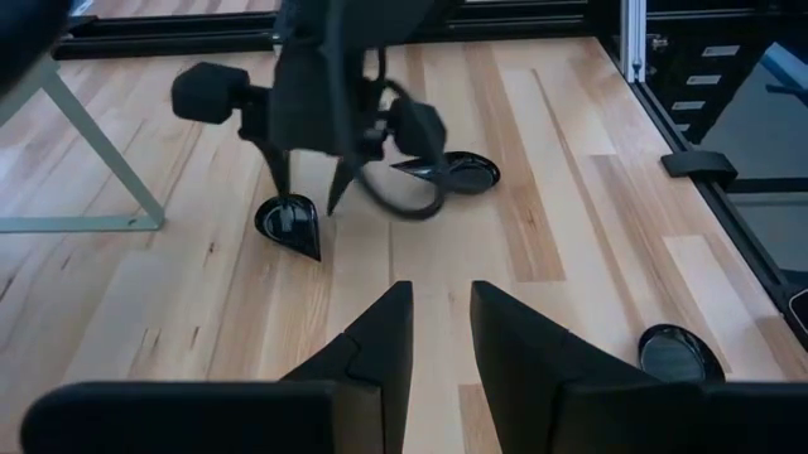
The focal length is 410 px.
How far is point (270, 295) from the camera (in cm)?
30.5
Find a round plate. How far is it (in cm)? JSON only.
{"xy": [677, 353], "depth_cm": 26.1}
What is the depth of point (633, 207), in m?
0.351
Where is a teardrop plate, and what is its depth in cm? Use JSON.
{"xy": [461, 170], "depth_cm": 36.7}
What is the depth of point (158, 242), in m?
0.340
